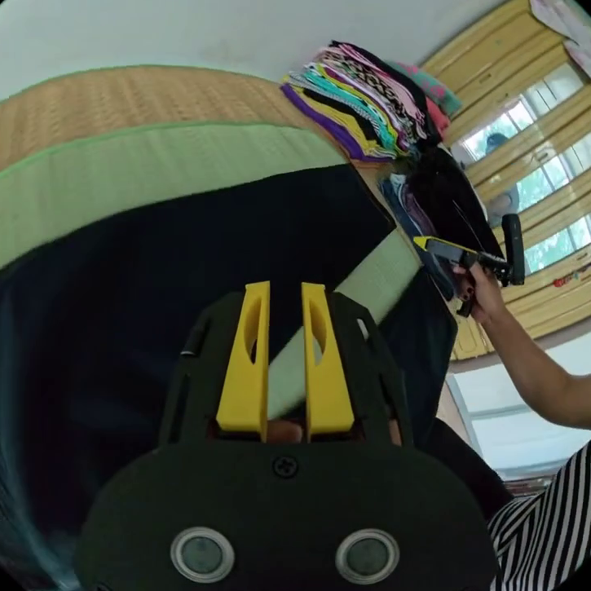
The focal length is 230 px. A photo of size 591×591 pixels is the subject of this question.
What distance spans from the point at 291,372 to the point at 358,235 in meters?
0.29

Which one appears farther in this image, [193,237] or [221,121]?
[221,121]

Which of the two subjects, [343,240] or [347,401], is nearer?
[347,401]

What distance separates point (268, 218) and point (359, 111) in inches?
16.94

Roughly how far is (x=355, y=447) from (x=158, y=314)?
20.2 cm

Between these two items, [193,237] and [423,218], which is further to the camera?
[423,218]

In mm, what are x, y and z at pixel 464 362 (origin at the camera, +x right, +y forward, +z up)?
(1318, 1452, -517)

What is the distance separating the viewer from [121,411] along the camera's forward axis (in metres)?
0.14

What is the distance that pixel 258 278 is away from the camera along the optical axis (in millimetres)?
264

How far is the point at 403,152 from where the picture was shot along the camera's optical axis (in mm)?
577

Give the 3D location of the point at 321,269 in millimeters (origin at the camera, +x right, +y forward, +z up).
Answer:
(38, 329, 38)

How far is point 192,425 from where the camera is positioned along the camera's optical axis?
5.9cm

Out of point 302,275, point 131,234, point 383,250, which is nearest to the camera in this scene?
point 131,234

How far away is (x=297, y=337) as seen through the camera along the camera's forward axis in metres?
0.26

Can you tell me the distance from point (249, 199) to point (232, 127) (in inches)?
7.28

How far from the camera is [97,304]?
0.16 m

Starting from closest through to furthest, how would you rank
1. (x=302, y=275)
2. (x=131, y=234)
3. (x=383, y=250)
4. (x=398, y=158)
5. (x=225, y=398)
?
(x=225, y=398)
(x=131, y=234)
(x=302, y=275)
(x=383, y=250)
(x=398, y=158)

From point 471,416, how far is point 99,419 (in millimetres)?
2666

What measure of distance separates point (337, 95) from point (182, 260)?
580 mm

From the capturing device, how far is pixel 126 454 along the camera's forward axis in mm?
127

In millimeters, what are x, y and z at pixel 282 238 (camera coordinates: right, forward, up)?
(-18, 309, 79)

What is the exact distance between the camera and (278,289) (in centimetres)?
27.4

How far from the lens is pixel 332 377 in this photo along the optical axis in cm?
7.6
